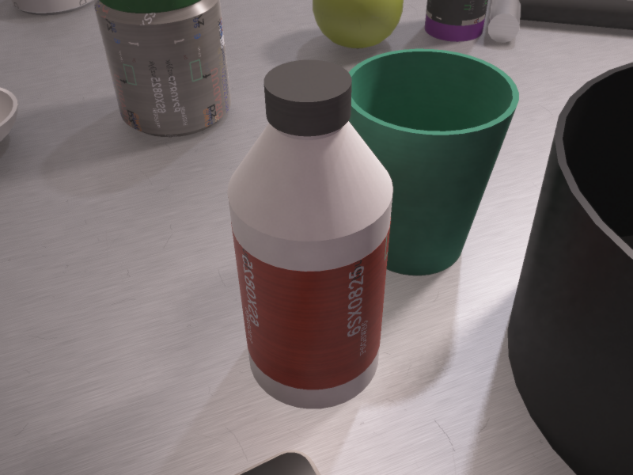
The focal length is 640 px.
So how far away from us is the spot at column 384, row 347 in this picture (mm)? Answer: 319 mm
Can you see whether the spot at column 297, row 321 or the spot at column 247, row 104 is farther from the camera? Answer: The spot at column 247, row 104
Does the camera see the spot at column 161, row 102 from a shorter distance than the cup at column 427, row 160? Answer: No
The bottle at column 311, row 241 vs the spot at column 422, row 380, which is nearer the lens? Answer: The bottle at column 311, row 241
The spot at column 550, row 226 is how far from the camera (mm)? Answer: 248 mm
